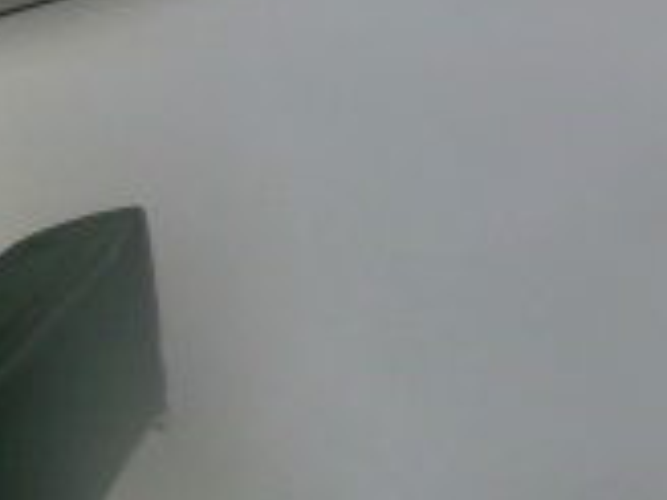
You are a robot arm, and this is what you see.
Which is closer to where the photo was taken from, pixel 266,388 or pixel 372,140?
pixel 266,388
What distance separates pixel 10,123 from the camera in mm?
around 354 mm
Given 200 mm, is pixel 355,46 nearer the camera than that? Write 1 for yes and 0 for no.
0
